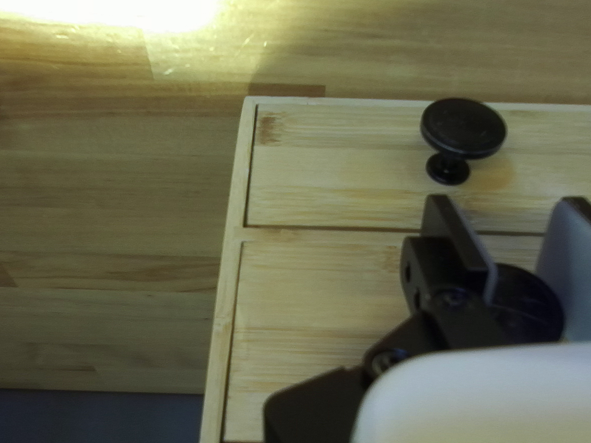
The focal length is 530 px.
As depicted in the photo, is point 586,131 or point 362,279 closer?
point 362,279

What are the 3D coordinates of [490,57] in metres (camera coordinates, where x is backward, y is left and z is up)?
(-0.234, -0.085, 0.071)

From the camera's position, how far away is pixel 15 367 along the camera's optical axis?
0.493 m

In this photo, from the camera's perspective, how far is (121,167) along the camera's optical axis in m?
0.287

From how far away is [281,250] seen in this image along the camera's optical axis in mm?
188

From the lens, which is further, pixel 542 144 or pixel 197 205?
pixel 197 205

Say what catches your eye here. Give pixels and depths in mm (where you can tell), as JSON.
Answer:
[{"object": "adjoining drawer", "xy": [328, 166], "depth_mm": 216}, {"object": "round black knob", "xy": [517, 307]}]

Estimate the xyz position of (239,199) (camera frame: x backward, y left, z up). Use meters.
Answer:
(-0.204, 0.022, 0.008)

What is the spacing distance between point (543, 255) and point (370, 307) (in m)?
0.054

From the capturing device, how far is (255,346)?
0.538 feet

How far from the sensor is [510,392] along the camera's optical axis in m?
0.071

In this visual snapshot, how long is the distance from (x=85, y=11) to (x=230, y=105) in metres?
0.073

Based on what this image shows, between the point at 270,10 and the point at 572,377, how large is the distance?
7.32 inches

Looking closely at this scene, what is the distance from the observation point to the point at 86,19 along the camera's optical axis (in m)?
0.219

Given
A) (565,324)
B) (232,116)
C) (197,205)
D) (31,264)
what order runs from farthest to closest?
(31,264) > (197,205) > (232,116) > (565,324)

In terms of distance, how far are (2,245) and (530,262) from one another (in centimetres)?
31.6

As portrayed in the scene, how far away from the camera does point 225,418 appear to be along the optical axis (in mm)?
150

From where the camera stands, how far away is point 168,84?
24.5 cm
